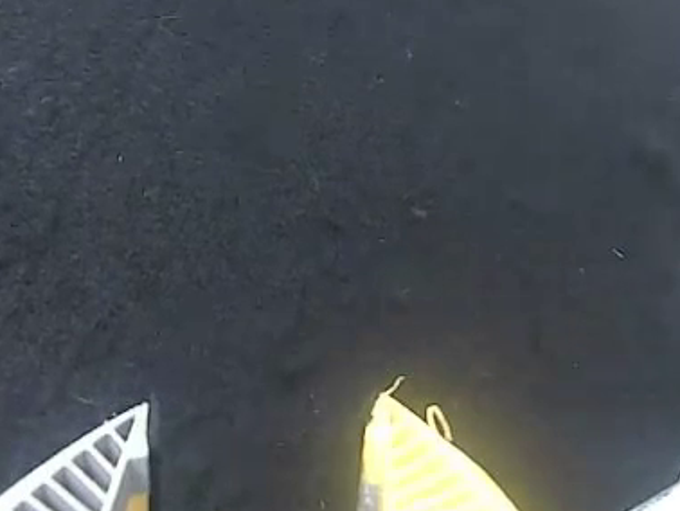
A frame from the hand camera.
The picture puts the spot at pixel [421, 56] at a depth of 30.4 cm.
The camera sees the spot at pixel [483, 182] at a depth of 27.2 cm.
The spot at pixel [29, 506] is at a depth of 10.4 cm.
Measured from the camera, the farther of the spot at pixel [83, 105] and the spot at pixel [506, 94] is the spot at pixel [506, 94].
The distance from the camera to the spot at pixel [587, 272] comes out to 25.9 cm.
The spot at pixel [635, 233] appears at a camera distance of 27.5 cm.
